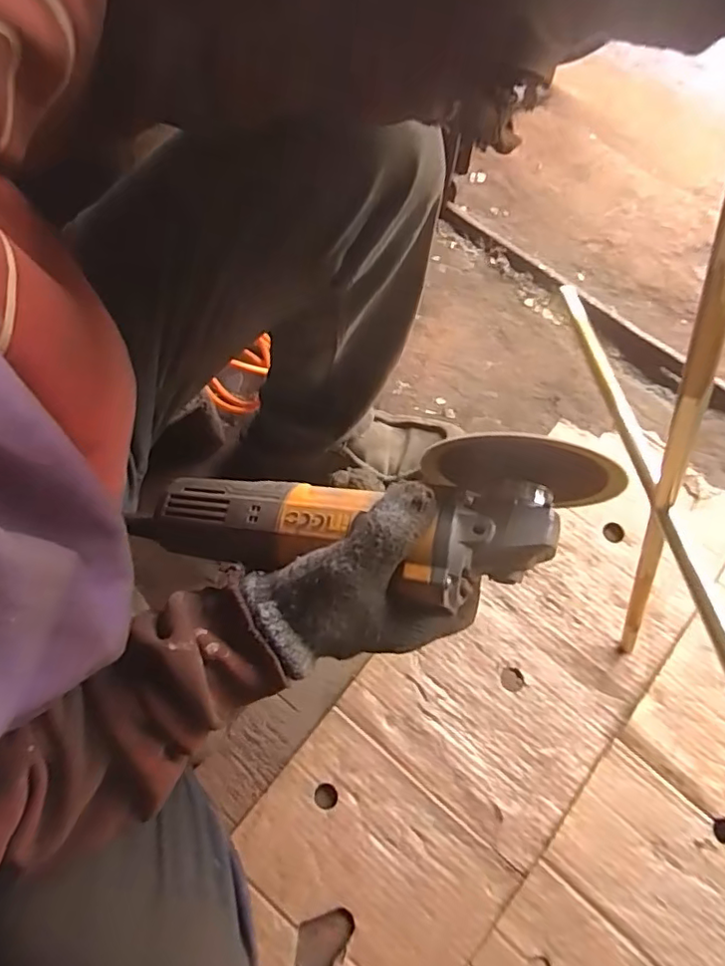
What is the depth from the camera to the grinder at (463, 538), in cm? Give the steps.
Edges: (133, 535), (615, 462)
Physical size across the line of sight ≈ 30.2 cm
Size in the image = √((615 − 133)² + (535 − 462)²) = 487 px
Focal length ≈ 570 px
Depth = focal length × physical size ÷ size in the image = 570 × 30.2 ÷ 487 = 35.3 cm
